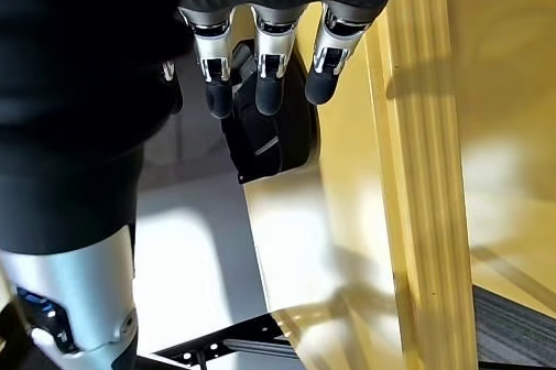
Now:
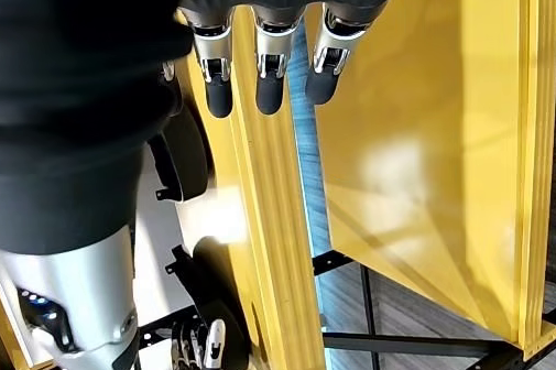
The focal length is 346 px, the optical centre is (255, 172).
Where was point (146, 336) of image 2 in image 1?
[213, 346]
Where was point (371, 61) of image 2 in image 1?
[482, 35]
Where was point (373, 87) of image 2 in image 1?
[485, 66]
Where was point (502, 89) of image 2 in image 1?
out of view
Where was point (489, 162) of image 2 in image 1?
out of view
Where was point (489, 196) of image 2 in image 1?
out of view
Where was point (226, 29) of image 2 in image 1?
on the gripper
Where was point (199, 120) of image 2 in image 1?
[304, 77]
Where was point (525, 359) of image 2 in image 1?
out of view
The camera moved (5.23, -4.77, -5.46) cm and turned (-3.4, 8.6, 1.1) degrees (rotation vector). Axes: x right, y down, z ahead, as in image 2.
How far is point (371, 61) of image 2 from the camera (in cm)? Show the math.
Match in image 1: (482, 35)
Lens distortion: small
With the camera's turn undone = (482, 35) rotated by (3.4, -8.6, -1.1) degrees = (416, 19)
Shift in x = 416 - 371 = 45 px
Pixels from centre = 416 - 255 = 161 px
Depth = (focal length · move right - pixels from centre · move ahead) / shift = (346 · 5.23 - 161 · (-5.46)) / 45 = (1809.58 - (-879.06)) / 45 = 2688.64 / 45 = 59.7 cm
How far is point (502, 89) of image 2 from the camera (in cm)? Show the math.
Match in image 1: out of view, so can't triangulate
Estimated depth ≈ 41.8 cm
